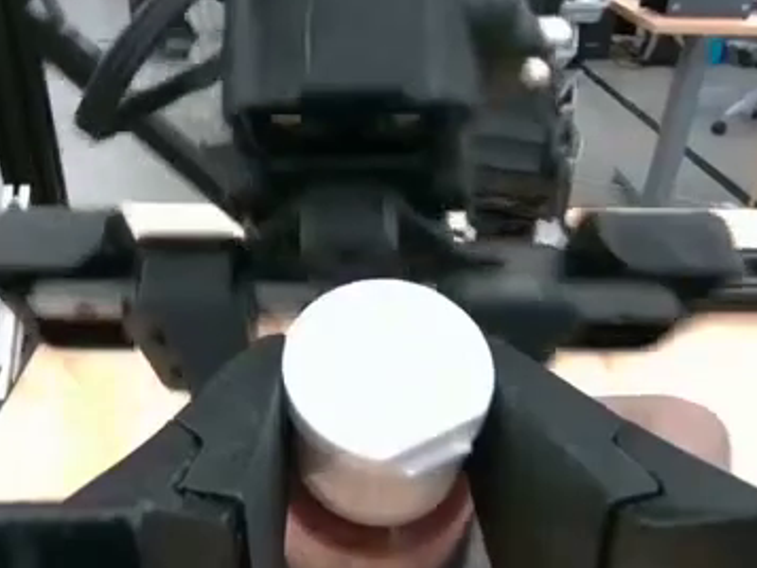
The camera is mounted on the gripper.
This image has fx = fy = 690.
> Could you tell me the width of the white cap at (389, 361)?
Approximately 2.4 centimeters.
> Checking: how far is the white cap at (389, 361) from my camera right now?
Somewhere near 8.6 centimeters.
